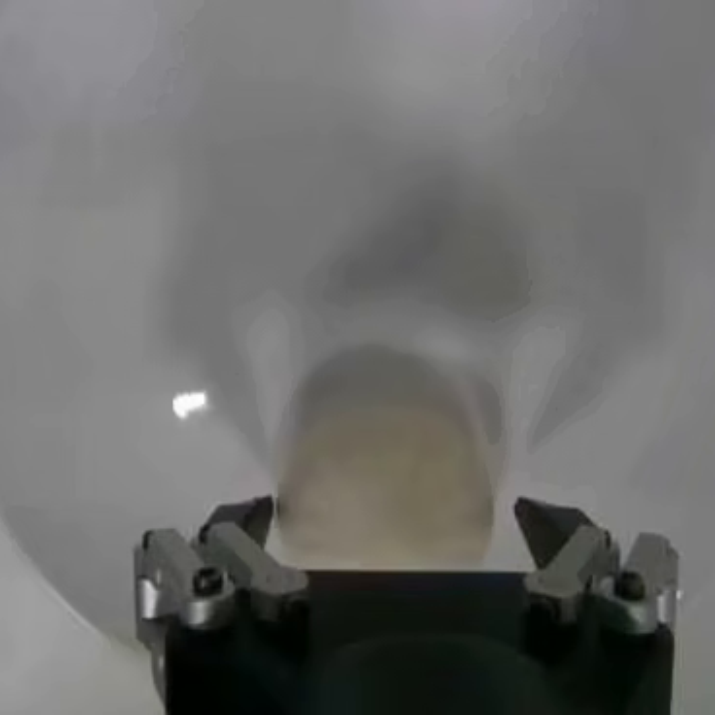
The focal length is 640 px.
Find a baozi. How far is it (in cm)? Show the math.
Position in the image: (383, 455)
Opposite edges: (280, 486), (490, 486)
Span in pixels = 490 − 280 = 210 px
Physical span ≈ 8.3 cm
Distance = focal length × physical span ÷ span in pixels = 640 × 8.3 ÷ 210 = 25.3 cm
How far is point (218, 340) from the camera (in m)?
0.235
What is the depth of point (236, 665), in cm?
13.1
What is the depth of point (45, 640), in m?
0.247
